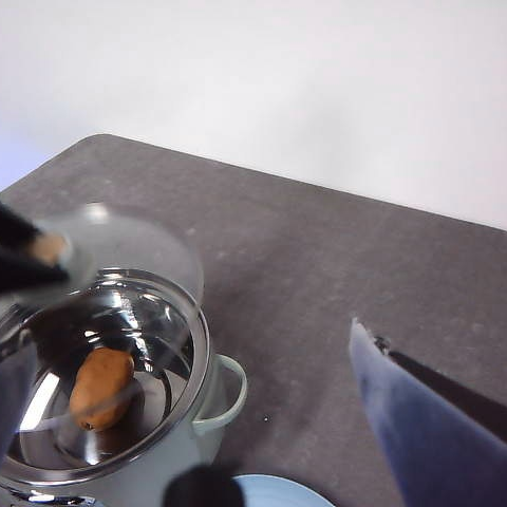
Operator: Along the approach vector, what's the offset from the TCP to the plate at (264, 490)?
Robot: I'd say 0.222 m.
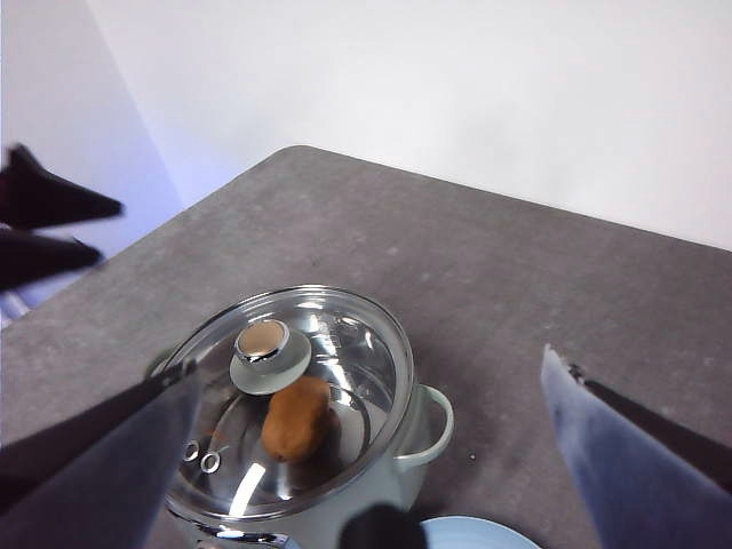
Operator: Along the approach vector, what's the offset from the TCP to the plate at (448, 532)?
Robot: I'd say 0.223 m.
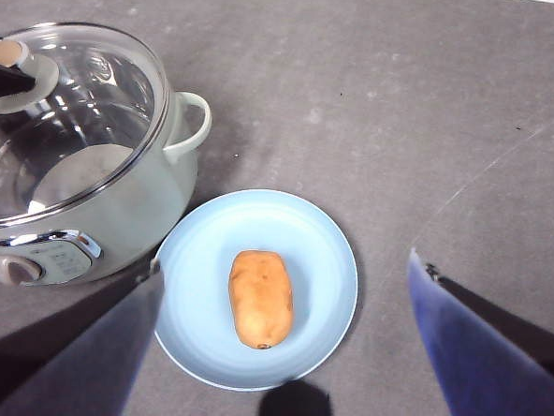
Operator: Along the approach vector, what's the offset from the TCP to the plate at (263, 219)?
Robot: I'd say 0.299 m.
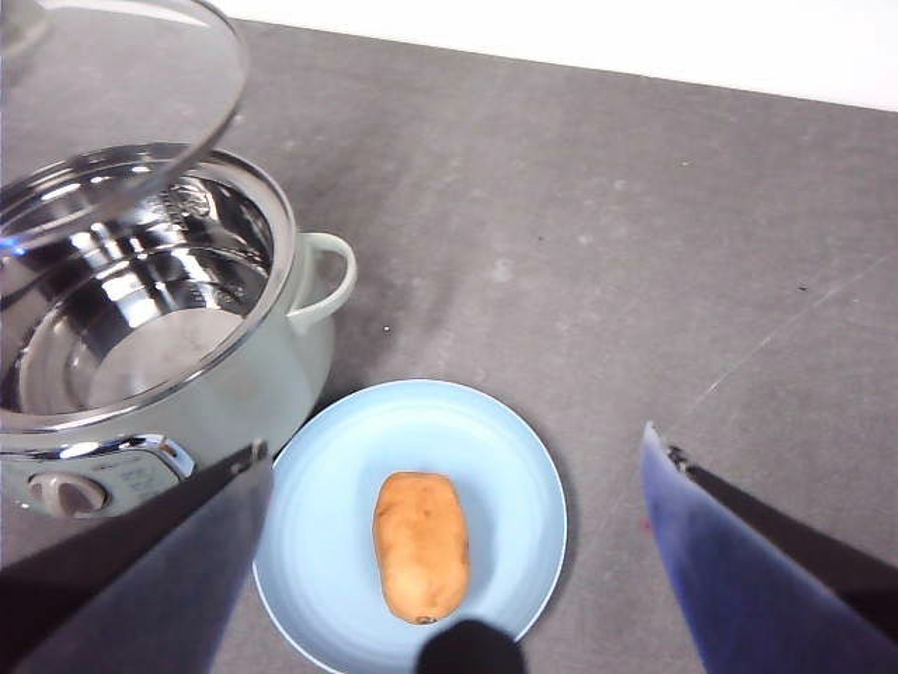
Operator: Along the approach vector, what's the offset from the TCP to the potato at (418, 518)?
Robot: I'd say 0.190 m.
